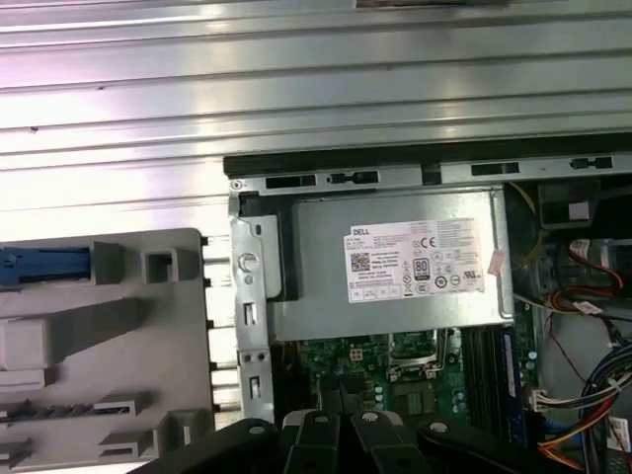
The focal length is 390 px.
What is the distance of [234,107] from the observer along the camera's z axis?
38.3 centimetres

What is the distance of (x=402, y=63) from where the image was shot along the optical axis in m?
0.389

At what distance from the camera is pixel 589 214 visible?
0.227m

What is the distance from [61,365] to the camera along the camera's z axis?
36.0 centimetres

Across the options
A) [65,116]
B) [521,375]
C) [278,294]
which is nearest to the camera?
[278,294]

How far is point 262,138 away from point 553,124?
292 millimetres

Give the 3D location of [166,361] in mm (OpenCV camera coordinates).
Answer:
(-138, 113, 365)

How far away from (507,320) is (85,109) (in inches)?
16.08

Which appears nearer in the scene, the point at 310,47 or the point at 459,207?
the point at 459,207

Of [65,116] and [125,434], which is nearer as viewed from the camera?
[125,434]

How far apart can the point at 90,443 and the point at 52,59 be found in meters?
0.371

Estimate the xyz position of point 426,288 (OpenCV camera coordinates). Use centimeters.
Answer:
(6.3, 2.7, 22.0)

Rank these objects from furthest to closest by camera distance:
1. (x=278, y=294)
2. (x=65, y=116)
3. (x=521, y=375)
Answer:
(x=65, y=116)
(x=521, y=375)
(x=278, y=294)

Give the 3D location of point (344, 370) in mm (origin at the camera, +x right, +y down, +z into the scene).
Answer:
(27, 116, 352)

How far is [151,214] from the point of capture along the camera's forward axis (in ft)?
1.235

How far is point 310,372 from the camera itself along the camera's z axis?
35.3 centimetres

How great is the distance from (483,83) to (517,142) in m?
0.215

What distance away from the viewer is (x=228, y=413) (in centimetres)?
37.0

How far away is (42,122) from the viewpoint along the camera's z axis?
1.243 feet

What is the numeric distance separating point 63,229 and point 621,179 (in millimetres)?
469

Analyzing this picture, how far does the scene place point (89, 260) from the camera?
331 millimetres

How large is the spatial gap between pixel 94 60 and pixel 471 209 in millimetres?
381

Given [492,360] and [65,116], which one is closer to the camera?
[492,360]
